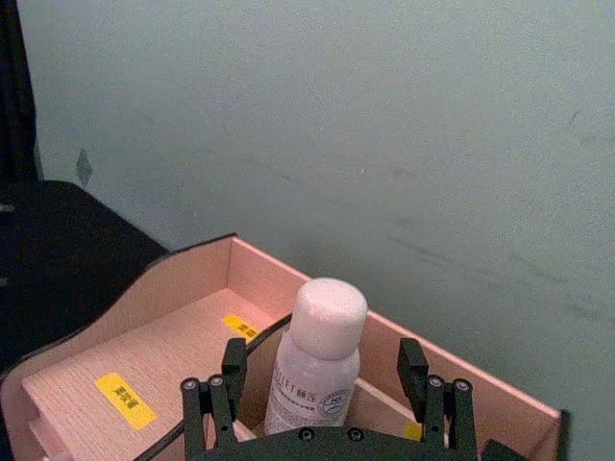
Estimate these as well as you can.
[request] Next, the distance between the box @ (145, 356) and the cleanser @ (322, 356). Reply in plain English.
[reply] The cleanser @ (322, 356) lies at a distance from the box @ (145, 356) of about 15.5 cm.
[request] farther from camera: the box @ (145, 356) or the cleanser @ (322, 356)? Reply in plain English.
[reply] Measured from the camera, the farther of the box @ (145, 356) and the cleanser @ (322, 356) is the box.
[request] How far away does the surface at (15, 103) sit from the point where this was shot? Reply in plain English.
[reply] The picture puts the surface at (15, 103) at a depth of 76.3 cm.
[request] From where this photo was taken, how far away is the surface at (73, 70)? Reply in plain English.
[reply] The estimated depth of the surface at (73, 70) from the camera is 65.1 cm.
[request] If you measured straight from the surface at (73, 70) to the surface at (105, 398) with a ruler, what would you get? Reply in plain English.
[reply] Taking depth into account, the surface at (73, 70) and the surface at (105, 398) are 63.1 cm apart.
